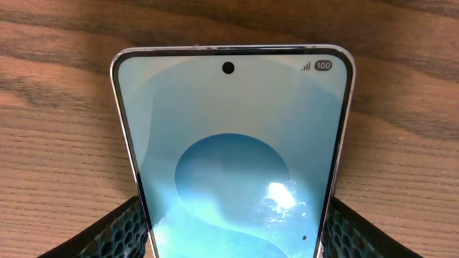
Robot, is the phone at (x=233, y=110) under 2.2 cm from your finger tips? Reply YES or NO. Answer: NO
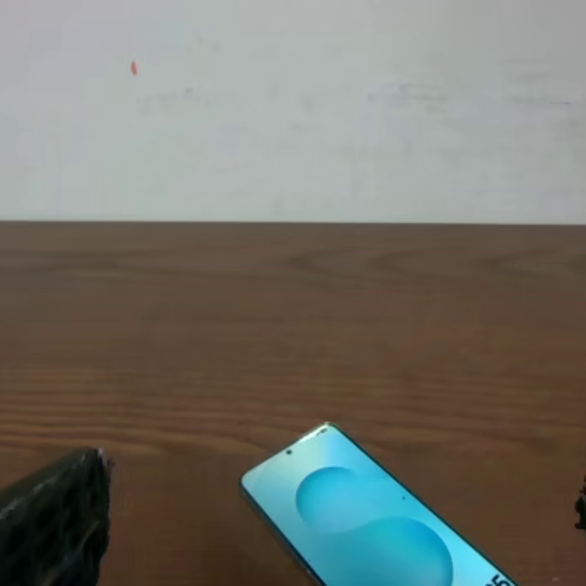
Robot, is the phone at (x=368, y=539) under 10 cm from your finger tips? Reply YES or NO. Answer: NO
